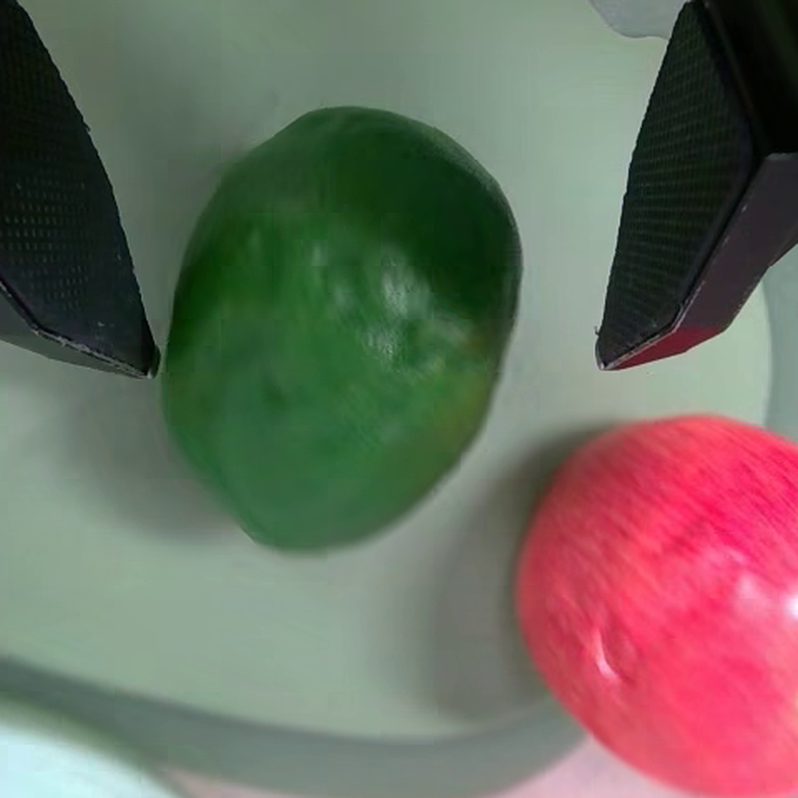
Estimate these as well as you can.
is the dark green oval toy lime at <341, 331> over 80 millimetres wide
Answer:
No
